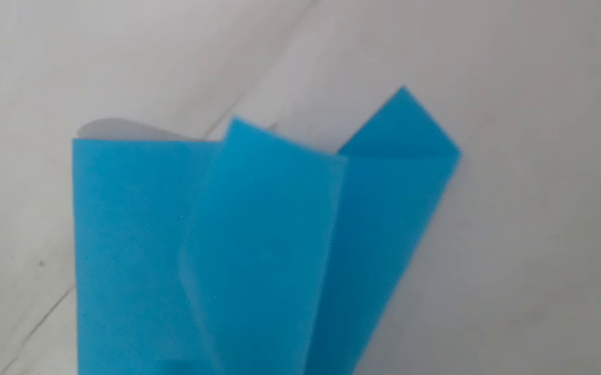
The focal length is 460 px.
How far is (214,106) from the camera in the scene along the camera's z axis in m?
0.09

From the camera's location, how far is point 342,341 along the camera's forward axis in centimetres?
8.4

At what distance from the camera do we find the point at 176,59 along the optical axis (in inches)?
3.53

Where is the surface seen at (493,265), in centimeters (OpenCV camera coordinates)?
(3.1, 1.2, 7.6)

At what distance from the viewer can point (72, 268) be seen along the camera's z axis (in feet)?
0.34

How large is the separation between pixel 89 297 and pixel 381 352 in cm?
6.7

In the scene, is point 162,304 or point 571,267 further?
point 162,304

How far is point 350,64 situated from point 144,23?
0.04 meters

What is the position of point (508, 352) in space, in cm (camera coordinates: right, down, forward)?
(3.4, 2.6, 7.7)

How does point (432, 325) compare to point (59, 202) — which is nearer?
point (432, 325)

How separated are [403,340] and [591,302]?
0.03m

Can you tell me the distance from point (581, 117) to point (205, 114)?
63mm

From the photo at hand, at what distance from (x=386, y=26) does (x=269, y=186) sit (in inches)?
1.26

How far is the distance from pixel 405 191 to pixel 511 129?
0.059 feet

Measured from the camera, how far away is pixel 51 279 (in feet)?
0.35

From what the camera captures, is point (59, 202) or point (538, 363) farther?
point (59, 202)

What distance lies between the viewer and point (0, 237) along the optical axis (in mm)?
111

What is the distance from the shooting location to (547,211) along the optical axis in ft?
0.24

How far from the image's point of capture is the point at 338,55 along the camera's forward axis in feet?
0.26

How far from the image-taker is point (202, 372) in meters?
0.10

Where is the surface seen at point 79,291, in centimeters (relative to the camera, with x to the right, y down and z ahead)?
(-5.3, 2.3, 10.3)
